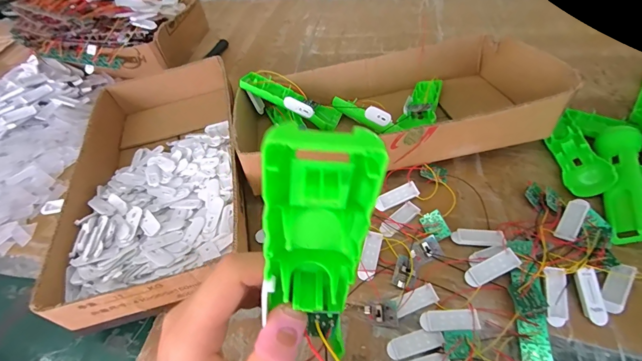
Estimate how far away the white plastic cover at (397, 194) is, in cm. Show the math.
Endpoints: (375, 207), (416, 187)
Actual size ~ 6.0 cm
Size in the image = sqrt((416 - 375)**2 + (207 - 187)**2) = 46 px
Focal length ~ 350 px
Depth = focal length * actual size / size in the image = 350 * 6.0 / 46 = 45.7 cm
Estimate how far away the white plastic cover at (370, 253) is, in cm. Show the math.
Endpoints: (376, 232), (364, 280)
Actual size ~ 5.9 cm
Size in the image = sqrt((376 - 364)**2 + (280 - 232)**2) = 49 px
Depth = focal length * actual size / size in the image = 350 * 5.9 / 49 = 42.1 cm
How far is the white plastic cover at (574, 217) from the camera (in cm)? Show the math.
Endpoints: (582, 199), (563, 239)
Actual size ~ 5.2 cm
Size in the image = sqrt((582 - 563)**2 + (239 - 199)**2) = 44 px
Depth = focal length * actual size / size in the image = 350 * 5.2 / 44 = 41.4 cm
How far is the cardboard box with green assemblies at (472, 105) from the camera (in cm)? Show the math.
Endpoints: (236, 147), (580, 74)
Actual size ~ 52.0 cm
Size in the image = sqrt((580 - 236)**2 + (147 - 74)**2) = 352 px
Depth = focal length * actual size / size in the image = 350 * 52.0 / 352 = 51.7 cm
